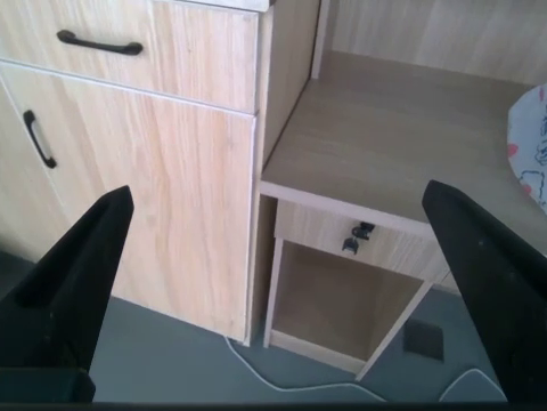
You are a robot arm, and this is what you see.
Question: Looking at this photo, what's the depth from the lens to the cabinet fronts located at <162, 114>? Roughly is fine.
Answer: approx. 50 centimetres

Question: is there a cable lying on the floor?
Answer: yes, there's a thin pale cable on the floor.

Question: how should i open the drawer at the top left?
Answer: grip the handle and pull gently

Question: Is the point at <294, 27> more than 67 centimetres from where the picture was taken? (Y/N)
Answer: N

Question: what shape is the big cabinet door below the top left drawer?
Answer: rectangular

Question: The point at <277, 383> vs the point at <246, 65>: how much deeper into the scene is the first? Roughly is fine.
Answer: approx. 52 centimetres

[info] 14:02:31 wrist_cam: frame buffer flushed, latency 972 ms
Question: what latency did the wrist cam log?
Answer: the log shows a latency of 972 ms.

